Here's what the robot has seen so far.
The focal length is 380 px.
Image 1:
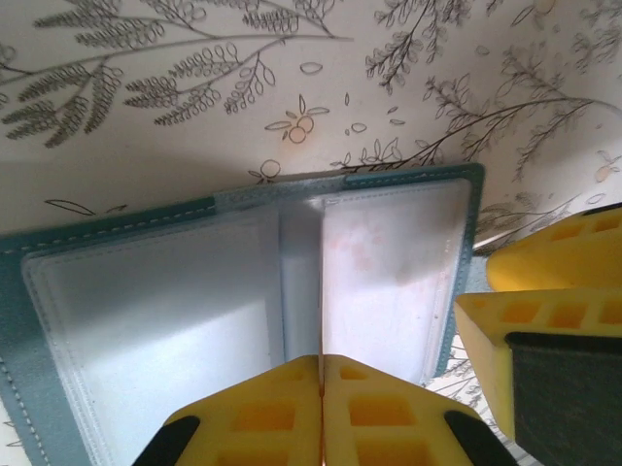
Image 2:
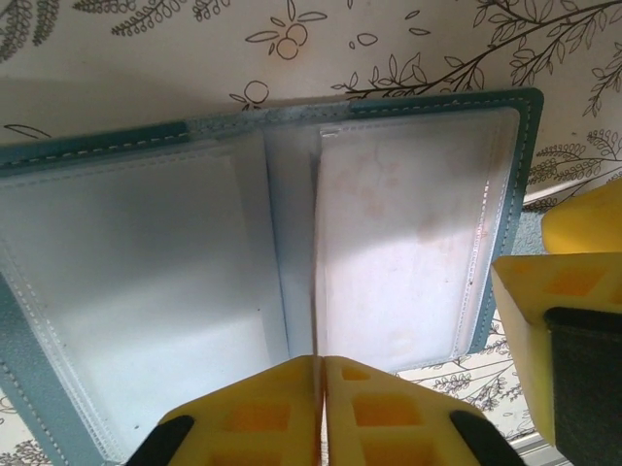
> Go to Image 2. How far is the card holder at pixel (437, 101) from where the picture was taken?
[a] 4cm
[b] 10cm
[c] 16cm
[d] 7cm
[b]
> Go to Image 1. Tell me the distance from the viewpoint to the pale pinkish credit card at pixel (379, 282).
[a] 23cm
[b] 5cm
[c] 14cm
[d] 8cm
[c]
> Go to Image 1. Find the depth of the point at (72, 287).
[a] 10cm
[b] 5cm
[a]
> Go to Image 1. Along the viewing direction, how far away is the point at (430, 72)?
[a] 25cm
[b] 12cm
[b]
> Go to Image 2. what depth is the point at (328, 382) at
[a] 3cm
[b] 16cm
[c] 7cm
[c]
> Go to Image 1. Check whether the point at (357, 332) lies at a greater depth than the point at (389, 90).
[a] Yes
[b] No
[a]
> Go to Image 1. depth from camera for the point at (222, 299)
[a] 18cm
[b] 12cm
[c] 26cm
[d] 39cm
[b]
